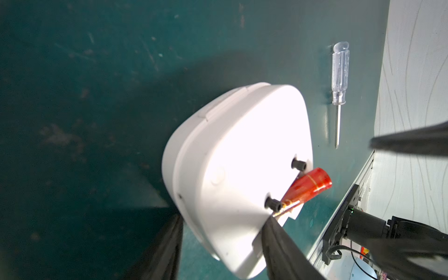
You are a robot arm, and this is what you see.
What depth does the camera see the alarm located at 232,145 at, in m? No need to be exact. 0.07 m
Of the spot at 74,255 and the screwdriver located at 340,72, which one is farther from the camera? The screwdriver located at 340,72
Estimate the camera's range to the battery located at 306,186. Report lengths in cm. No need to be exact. 10 cm
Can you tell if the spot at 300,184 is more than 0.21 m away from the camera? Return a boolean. False
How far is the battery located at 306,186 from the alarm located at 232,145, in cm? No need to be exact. 7 cm
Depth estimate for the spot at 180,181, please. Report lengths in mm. 71 mm
